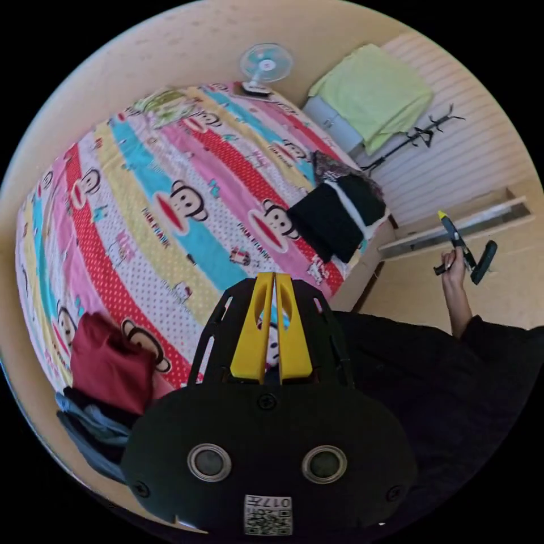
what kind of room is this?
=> It looks like a bedroom.
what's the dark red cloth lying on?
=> It's lying on the bed, next to some dark and blue clothes.
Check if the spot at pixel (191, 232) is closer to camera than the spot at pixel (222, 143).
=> Yes
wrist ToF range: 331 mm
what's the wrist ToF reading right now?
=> The wrist ToF reads 331 mm.
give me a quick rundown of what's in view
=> It's a fisheye view of a bedroom, with a bed under a striped cartoon monkey sheet and some folded clothes on it. A small fan, a light green cloth and a black rack are toward the far side. A black gripper with yellow jaws is in front, and a person in dark clothing on the right holds a similar-looking device.
